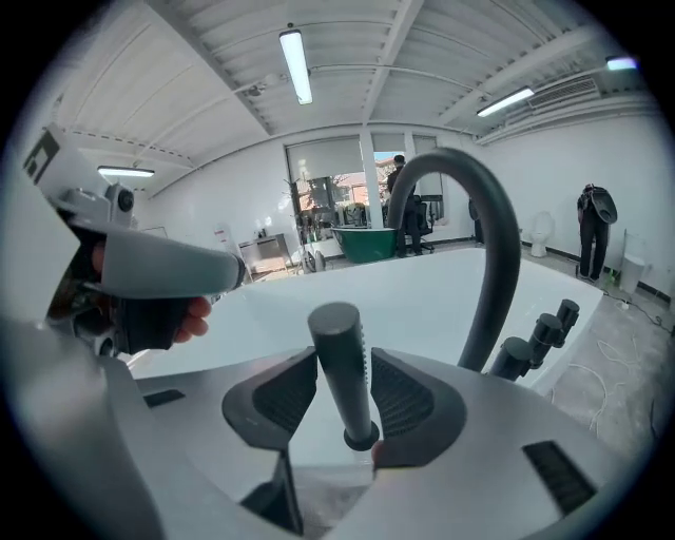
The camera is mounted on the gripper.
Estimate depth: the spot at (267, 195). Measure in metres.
2.86 m.

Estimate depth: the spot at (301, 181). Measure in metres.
2.95 m.

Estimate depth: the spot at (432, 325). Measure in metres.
0.74 m.

